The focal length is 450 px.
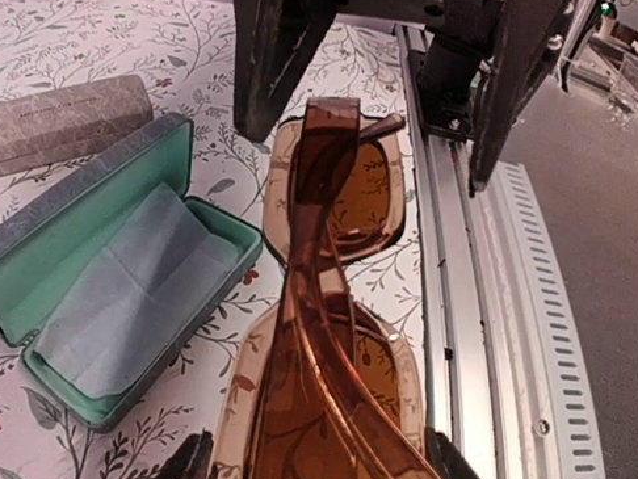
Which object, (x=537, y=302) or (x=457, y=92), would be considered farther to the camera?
(x=457, y=92)

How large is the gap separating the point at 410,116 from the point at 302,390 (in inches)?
16.38

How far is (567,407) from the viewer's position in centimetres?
25.6

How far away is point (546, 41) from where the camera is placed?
0.102m

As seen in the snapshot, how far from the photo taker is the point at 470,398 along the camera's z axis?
254mm

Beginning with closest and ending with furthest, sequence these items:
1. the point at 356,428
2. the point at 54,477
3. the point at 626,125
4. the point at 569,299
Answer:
the point at 356,428 < the point at 54,477 < the point at 569,299 < the point at 626,125

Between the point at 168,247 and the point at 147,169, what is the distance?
5.3 centimetres

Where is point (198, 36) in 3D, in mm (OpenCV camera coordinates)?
(-149, -253, 504)

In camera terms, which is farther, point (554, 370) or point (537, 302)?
point (537, 302)

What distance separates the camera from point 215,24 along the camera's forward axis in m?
0.535

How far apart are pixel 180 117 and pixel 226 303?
116 mm

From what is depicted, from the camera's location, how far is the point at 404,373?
0.316ft

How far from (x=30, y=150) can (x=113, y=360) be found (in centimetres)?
18.9

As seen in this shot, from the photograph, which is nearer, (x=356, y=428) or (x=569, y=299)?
(x=356, y=428)

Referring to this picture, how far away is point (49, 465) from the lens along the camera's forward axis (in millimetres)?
181

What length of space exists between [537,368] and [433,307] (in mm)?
86

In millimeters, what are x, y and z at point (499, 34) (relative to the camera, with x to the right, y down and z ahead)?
(49, -55, 106)

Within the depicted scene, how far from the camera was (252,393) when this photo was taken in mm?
91

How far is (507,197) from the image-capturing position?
0.393 meters

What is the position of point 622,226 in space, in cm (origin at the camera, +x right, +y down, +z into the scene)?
(32.9, -1.2, 40.9)

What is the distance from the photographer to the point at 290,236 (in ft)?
0.398

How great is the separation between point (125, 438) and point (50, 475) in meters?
0.046

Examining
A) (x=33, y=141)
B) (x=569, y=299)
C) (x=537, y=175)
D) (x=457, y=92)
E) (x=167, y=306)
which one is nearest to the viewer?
(x=167, y=306)
